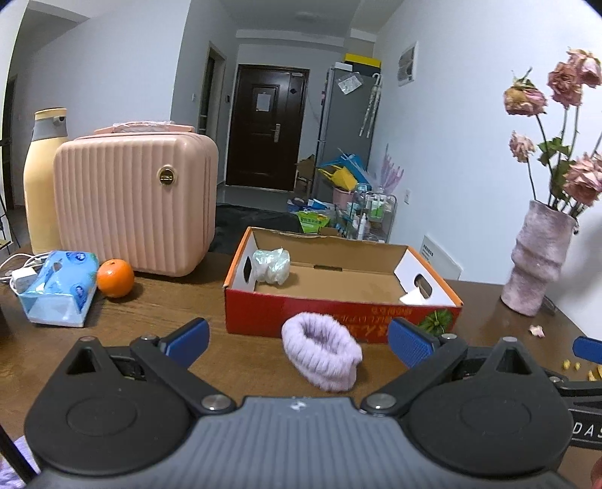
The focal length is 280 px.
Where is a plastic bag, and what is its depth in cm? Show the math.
Position in the image: (270, 265)
Opposite edges: (270, 251), (273, 283)
Size in the image = sqrt((273 - 270)^2 + (283 - 251)^2) = 32 px
Actual size: about 5.4 cm
Depth = focal length * actual size / size in the image = 280 * 5.4 / 32 = 47.2 cm
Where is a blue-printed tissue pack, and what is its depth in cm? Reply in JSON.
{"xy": [59, 298], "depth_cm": 26.3}
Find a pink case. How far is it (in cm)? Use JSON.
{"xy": [136, 196], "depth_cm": 37.1}
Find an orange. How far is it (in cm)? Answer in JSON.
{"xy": [116, 274], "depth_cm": 35.2}
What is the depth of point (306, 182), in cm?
419.8
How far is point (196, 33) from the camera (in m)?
2.114
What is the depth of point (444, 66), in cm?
120.8
